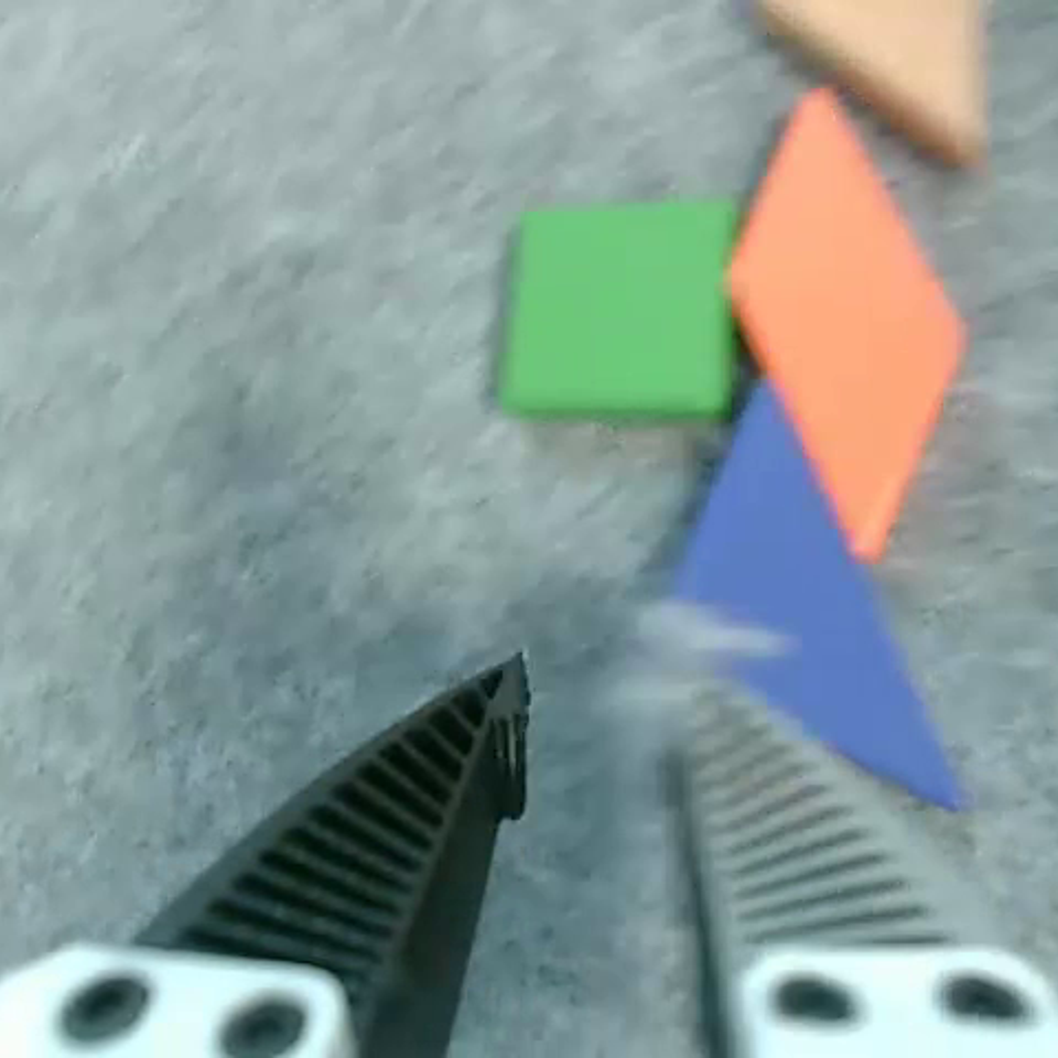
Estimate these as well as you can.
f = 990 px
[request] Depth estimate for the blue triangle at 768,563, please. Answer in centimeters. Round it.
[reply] 14
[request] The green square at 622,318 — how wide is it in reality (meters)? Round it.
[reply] 0.04
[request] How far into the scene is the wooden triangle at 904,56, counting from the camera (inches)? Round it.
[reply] 6
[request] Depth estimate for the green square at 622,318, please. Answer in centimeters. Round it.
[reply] 16
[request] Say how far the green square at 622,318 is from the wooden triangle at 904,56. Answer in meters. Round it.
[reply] 0.06
